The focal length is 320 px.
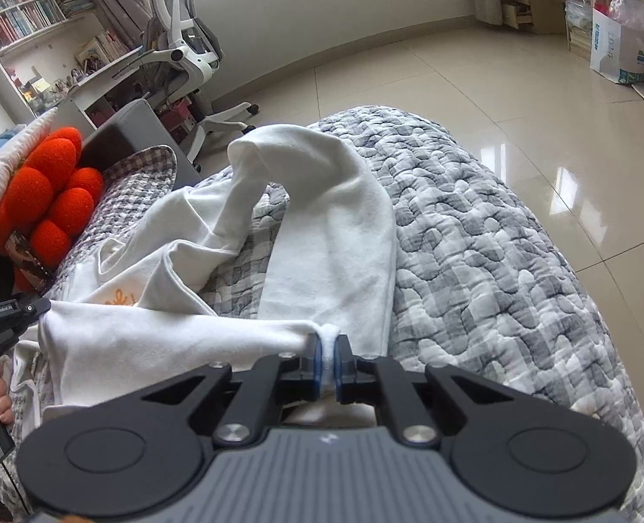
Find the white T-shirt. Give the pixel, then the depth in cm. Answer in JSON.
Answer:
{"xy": [324, 220], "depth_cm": 23.5}

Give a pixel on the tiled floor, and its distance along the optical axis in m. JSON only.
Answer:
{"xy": [473, 83], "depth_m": 1.078}

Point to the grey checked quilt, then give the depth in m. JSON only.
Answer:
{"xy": [495, 246], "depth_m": 0.184}

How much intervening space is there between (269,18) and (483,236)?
212.8 cm

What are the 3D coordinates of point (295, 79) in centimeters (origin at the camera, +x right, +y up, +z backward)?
(-17.1, 117.5, -180.6)

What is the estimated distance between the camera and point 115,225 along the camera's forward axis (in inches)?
21.80

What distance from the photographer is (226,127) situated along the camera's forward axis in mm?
1460

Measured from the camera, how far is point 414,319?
0.170 metres

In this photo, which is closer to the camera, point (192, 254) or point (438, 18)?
point (192, 254)

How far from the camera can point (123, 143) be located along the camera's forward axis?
0.656m

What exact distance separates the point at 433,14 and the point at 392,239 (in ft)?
7.313

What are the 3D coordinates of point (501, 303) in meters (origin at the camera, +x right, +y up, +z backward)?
(0.100, -0.023, -0.156)

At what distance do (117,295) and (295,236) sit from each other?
21.2 cm

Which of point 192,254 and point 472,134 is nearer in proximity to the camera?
point 192,254

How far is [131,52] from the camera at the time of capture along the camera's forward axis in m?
1.156

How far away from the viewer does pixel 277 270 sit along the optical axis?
21.5cm

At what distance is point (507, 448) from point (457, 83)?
1441 mm

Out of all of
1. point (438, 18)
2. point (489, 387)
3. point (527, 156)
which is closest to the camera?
point (489, 387)

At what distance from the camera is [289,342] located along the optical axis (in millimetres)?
147

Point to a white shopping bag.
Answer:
[619, 52]

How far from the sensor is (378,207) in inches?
8.42
